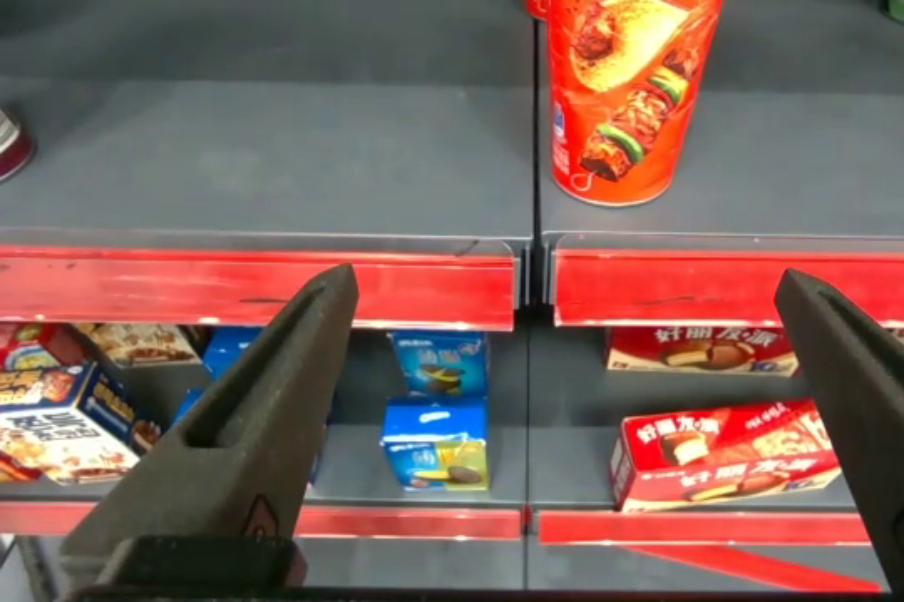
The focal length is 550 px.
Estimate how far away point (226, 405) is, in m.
0.08
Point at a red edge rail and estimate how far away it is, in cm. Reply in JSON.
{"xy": [62, 283], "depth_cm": 27.0}
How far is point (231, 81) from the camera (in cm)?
34.6
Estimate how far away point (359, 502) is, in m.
0.56
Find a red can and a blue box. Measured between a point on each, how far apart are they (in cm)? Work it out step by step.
Red can: pixel (628, 44), depth ≈ 22.3 cm
Blue box: pixel (436, 432), depth ≈ 49.0 cm
Gap in the image plane ≈ 25.7 cm
Depth gap = 49.0 - 22.3 = 26.7 cm
Distance = √(gap in the image plane² + depth gap²) = √(25.7² + 26.7²) = 37.1 cm
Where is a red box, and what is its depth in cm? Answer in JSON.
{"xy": [703, 457], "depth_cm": 49.9}
